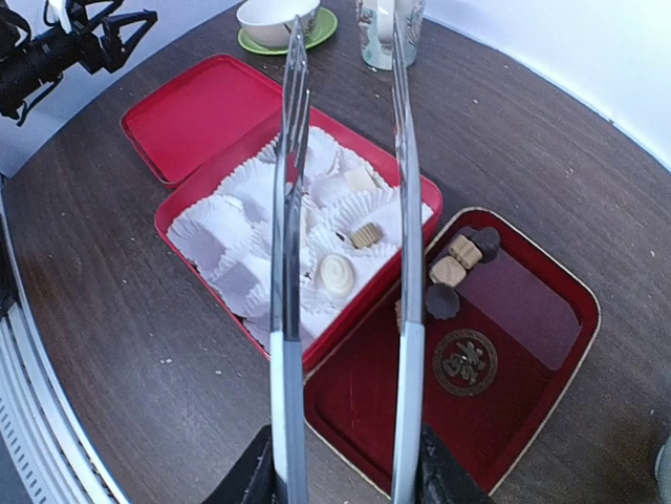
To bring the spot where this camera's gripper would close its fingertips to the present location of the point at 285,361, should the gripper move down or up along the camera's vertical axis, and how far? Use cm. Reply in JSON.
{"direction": "up", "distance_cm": 3.0}

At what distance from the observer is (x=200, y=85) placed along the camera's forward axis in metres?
0.437

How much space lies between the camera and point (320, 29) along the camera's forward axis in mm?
451

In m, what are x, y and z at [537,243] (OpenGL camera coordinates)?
(0.190, 0.006, -0.308)

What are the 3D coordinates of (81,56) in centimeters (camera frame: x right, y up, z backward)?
(-29.6, 22.0, -28.8)

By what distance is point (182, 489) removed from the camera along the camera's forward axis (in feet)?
0.766

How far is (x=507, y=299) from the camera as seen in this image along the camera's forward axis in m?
0.287

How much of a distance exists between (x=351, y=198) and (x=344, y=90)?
7.15 inches

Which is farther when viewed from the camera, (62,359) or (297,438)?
(62,359)

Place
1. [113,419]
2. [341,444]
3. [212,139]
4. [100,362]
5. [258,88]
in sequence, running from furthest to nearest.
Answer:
[258,88] → [212,139] → [100,362] → [113,419] → [341,444]

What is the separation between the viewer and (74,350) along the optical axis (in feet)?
0.948

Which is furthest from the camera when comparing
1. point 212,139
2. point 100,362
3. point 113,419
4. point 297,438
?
point 212,139

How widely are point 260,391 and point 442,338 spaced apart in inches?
6.11

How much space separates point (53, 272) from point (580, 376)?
22.33 inches

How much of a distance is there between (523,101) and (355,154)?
0.254 meters

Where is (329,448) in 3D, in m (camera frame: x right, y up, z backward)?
(-0.008, -0.155, -0.248)

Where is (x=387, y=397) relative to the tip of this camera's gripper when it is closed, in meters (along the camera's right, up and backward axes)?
(0.035, -0.061, -0.169)

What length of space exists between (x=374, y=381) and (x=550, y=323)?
0.164 meters

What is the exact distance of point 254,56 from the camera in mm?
459

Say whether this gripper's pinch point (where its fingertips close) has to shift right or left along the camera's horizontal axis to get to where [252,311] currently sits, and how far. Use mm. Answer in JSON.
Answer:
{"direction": "left", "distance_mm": 73}

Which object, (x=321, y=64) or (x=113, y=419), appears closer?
(x=113, y=419)

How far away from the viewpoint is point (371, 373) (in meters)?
0.269

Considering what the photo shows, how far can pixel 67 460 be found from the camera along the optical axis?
239mm

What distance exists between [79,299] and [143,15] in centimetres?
33.1

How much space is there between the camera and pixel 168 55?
493mm

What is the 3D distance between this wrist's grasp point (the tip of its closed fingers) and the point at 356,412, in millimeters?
180

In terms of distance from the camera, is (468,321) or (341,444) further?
(468,321)
